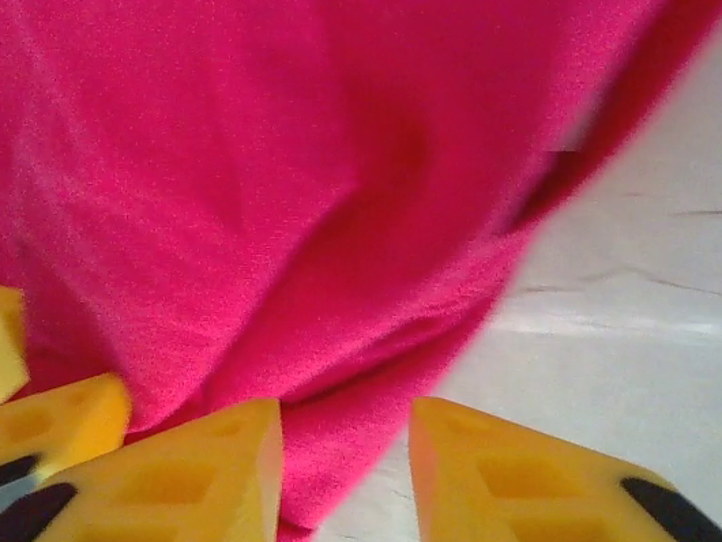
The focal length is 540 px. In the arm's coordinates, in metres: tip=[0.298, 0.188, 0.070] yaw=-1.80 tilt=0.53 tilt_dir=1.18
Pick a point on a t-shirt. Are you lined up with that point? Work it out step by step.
T-shirt: pixel (247, 100)
Where the gripper would land: (437, 308)
Error right in the picture ≈ -0.053 m
Error up in the picture ≈ 0.046 m
Picture right, in the arm's axes = (cos(yaw), sin(yaw)) = (cos(-1.80), sin(-1.80)) = (-0.227, -0.974)
Picture up, in the arm's axes = (-sin(yaw), cos(yaw)) = (0.974, -0.227)
Move = error right × picture right + error up × picture up = -0.053 × (-0.227, -0.974) + 0.046 × (0.974, -0.227) = (0.057, 0.041) m
Target = tip + move = (0.298, 0.188) + (0.057, 0.041) = (0.355, 0.229) m
Length of the move = √(0.057² + 0.041²) = 0.070 m
Lined up (within 0.02 m)? 0.070 ≥ 0.02, so no
